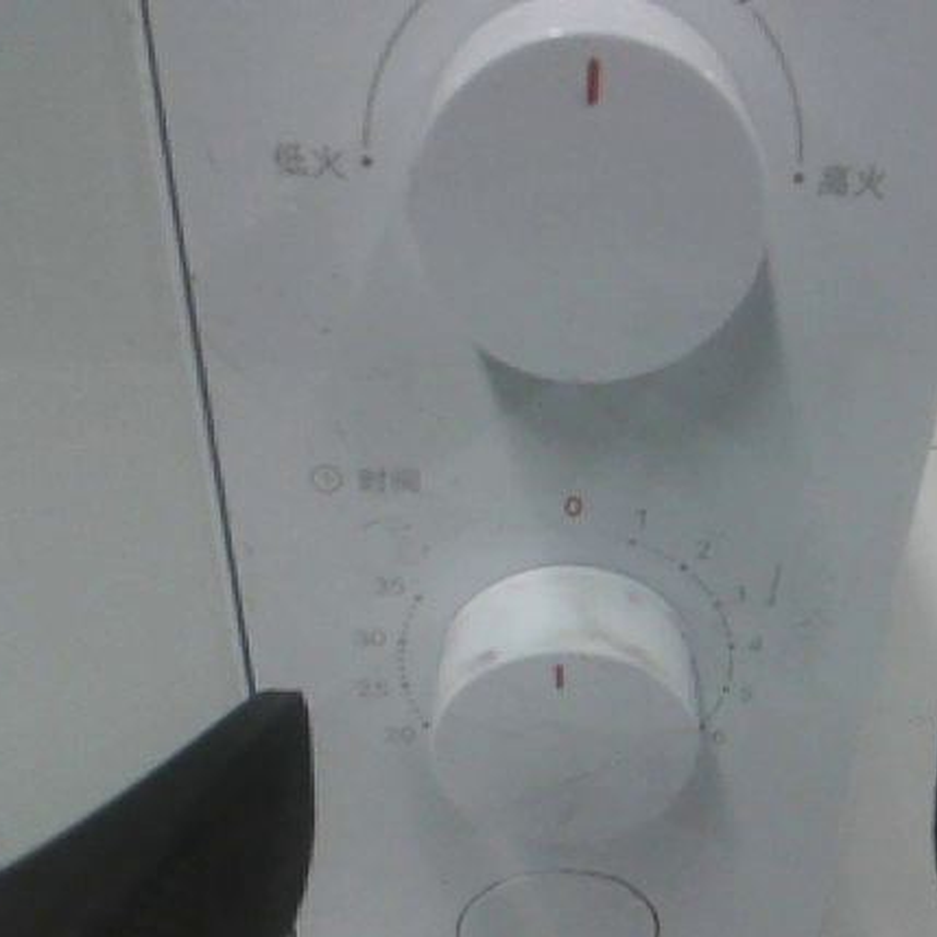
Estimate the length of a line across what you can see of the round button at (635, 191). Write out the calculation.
Real size ≈ 3.5 cm
Opposite edges: (409, 191), (761, 191)
Apparent size = 761 - 409 = 352 px
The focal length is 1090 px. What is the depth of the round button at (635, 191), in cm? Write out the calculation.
Distance = focal length × real size / apparent size = 1090 × 3.5 / 352 = 10.8 cm
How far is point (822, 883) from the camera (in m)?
0.193
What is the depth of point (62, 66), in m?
0.118
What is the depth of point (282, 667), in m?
0.162
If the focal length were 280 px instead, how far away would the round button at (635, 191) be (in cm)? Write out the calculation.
Distance = focal length × real size / apparent size = 280 × 3.5 / 352 = 2.8 cm
